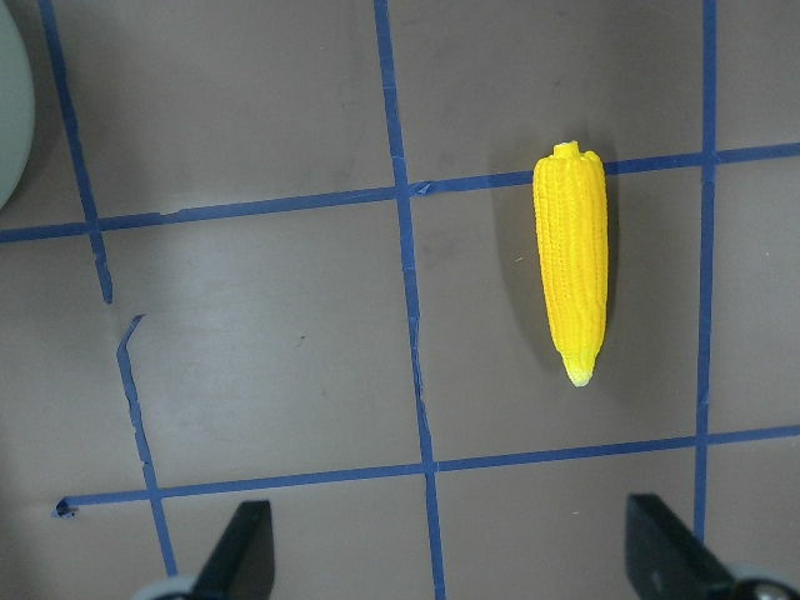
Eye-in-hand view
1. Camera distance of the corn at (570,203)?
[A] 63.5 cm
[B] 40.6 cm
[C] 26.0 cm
B
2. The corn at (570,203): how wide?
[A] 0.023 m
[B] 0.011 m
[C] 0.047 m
C
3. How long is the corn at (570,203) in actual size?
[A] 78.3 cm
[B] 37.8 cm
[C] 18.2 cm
C
